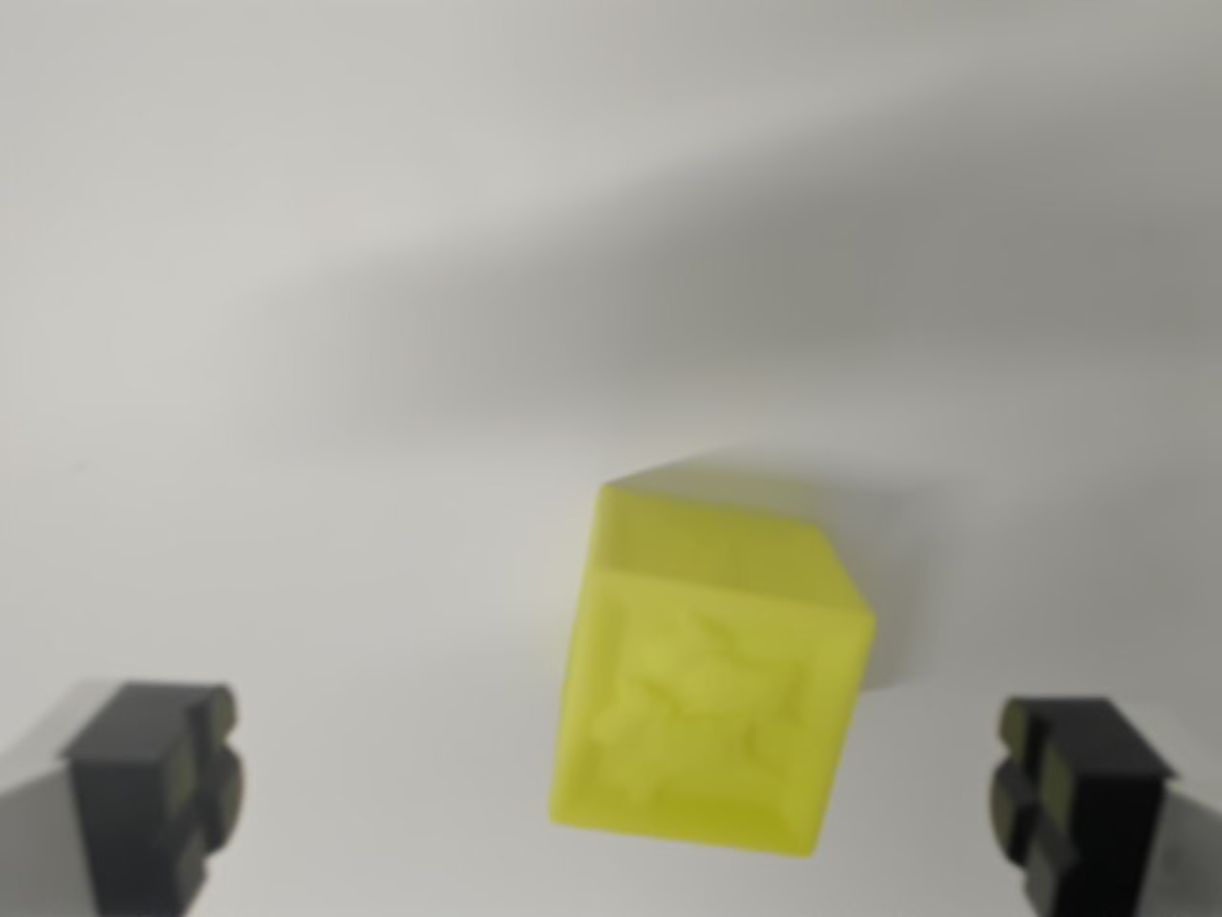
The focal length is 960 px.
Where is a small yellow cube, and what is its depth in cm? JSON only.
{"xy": [722, 631], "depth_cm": 18.3}
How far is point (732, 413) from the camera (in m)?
0.23
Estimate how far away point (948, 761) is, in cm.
25.4
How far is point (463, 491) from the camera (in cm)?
23.2
